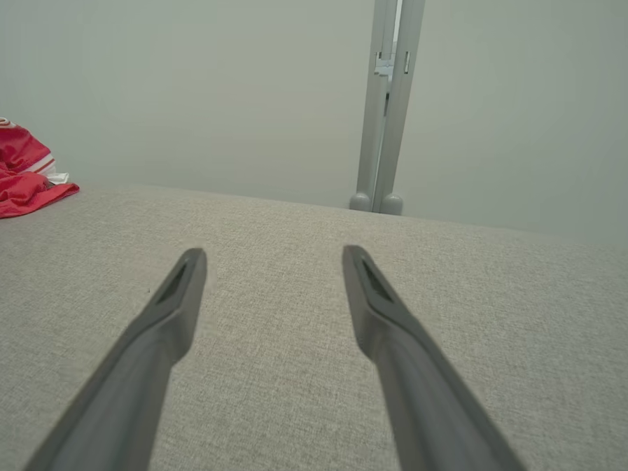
Query: How much extra distance from the camera does the surface at column 583, row 180 have compared with the surface at column 17, row 192? I need it in cm.
Result: 27.4 centimetres
Query: Looking at this photo, what's the depth of the surface at column 395, row 259? I need it in cm.
Result: 30.2 centimetres
Query: Quick one: depth of the surface at column 552, row 19? I need it in cm.
Result: 52.2 centimetres
Query: dist the surface at column 552, row 19 to the surface at column 583, row 180? I need it in cm.
Result: 25.8 centimetres
Query: depth from camera for the surface at column 61, row 169
I need it in cm.
Result: 78.7 centimetres
